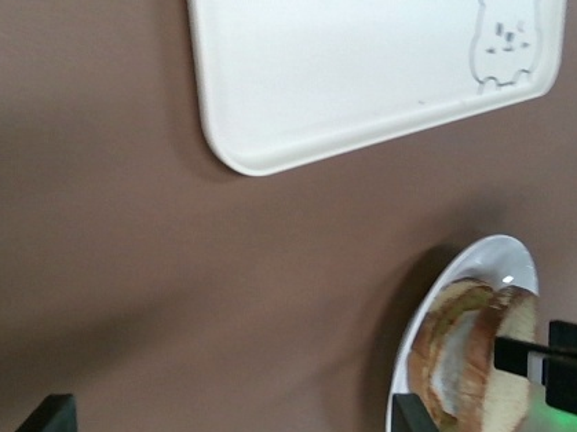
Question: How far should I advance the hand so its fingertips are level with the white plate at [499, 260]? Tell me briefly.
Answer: 288 mm forward.

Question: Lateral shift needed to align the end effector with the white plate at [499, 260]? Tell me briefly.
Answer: Close to 205 mm right.

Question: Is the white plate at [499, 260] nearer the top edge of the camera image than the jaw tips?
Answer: Yes.

